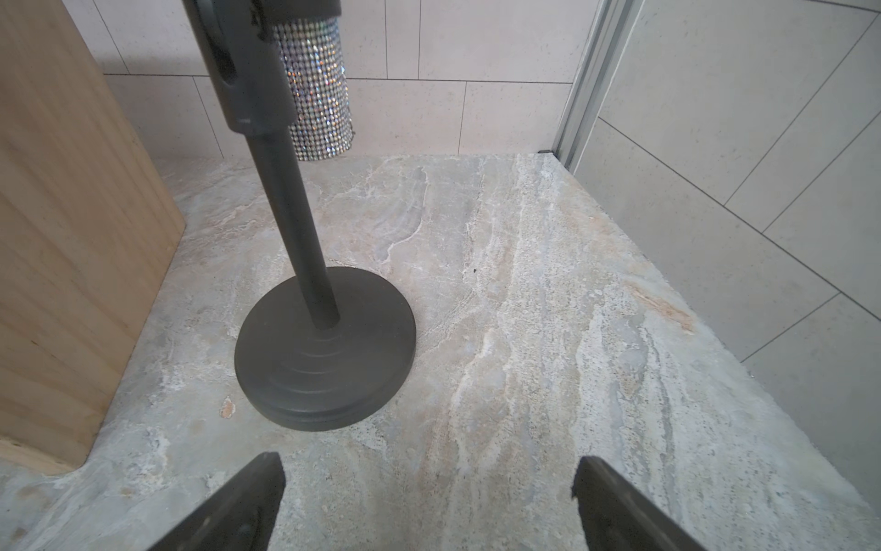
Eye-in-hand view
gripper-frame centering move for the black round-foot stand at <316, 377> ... Left 2.6 inches and down 1.3 inches
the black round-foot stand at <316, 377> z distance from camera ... 7.0 inches
